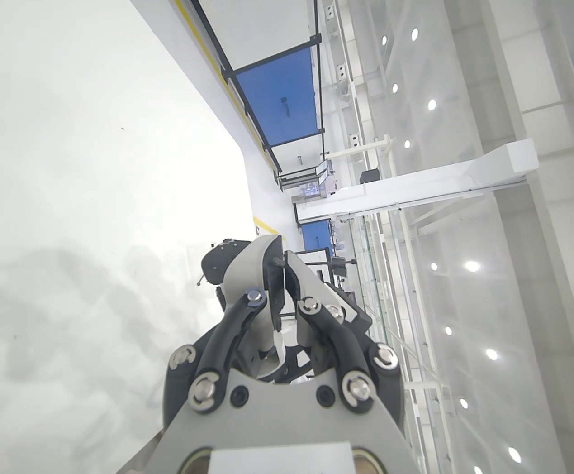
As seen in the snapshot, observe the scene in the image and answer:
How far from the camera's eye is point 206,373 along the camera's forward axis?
0.211 ft

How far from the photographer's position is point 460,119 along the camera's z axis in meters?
3.347

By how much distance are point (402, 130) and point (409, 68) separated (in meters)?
1.073

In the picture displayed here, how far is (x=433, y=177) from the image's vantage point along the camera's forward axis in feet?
10.165

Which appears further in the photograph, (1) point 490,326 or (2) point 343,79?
(2) point 343,79

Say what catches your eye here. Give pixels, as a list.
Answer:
- tie (278,262)

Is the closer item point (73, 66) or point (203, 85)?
point (73, 66)

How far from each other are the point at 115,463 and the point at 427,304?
18.455ft

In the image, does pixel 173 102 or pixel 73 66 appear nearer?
pixel 73 66

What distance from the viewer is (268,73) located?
217.6cm

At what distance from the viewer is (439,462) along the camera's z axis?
4.002m

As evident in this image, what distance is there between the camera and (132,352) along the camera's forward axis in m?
0.207

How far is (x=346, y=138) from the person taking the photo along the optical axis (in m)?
4.668

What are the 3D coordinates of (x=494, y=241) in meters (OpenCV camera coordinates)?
(3.110, 0.066, 3.092)

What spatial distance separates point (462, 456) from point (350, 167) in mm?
6333

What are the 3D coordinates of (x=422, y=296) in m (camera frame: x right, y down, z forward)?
(3.067, 1.344, 4.596)

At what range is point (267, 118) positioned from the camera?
2.717 meters

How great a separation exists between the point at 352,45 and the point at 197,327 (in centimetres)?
651.5
